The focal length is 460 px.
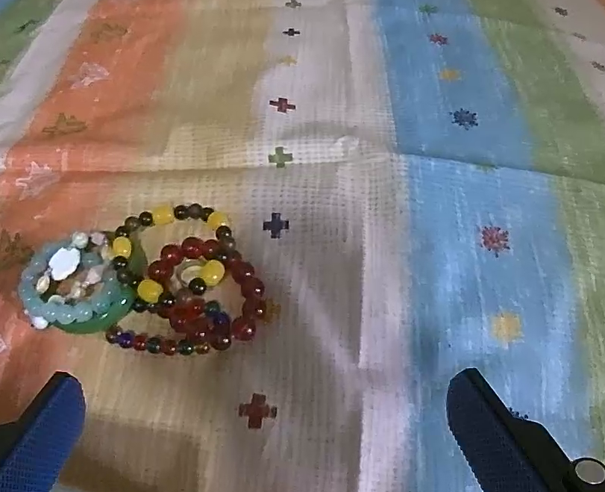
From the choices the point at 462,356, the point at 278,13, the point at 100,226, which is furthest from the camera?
the point at 278,13

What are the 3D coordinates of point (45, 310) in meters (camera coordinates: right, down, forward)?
(-0.152, 0.038, 0.240)

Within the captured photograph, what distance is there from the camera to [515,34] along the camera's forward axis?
0.413 meters

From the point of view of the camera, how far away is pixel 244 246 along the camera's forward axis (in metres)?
0.278

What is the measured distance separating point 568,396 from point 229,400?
0.193m

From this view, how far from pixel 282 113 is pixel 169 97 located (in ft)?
0.327

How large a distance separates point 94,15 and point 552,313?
1.748 ft

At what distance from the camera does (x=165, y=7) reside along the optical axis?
440 mm

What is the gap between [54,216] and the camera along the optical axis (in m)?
0.296

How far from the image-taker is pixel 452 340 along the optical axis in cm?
24.5

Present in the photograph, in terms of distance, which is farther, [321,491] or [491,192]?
[491,192]

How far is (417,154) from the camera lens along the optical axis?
1.031 feet

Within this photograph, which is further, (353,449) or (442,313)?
(442,313)

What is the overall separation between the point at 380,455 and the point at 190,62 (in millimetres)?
348

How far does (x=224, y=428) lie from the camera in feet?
0.722

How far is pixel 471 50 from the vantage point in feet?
1.282

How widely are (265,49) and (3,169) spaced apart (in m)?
0.253

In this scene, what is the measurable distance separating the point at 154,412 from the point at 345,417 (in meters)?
0.102

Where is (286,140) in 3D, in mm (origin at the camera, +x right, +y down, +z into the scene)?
(-11, -75, 321)

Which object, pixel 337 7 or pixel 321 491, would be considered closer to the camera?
pixel 321 491

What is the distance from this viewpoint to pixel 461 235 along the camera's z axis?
27.7 cm

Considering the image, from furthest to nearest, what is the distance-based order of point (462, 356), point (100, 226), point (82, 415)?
point (100, 226), point (462, 356), point (82, 415)

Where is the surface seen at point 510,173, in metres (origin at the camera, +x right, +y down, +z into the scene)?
(0.151, -0.052, 0.305)
